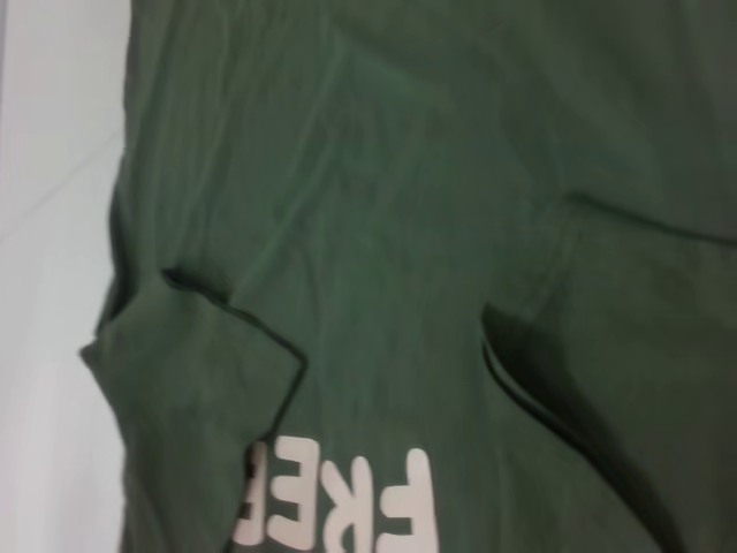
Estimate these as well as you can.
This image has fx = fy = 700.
[request] Please report the distance between the lens and the surface at [366, 161].
[reply] Around 34.8 cm.
[request] Please report the distance between the lens and the surface at [433, 487].
[reply] Around 28.7 cm.
[request] Please report the distance between the lens and the surface at [656, 508].
[reply] Around 21.6 cm.
[request] Please report the distance between the lens and the surface at [195, 292].
[reply] Around 43.1 cm.
[request] Please report the distance between the lens and the surface at [603, 84].
[reply] Around 25.5 cm.
[request] Please report the distance between the lens and the surface at [188, 527].
[reply] Around 41.4 cm.
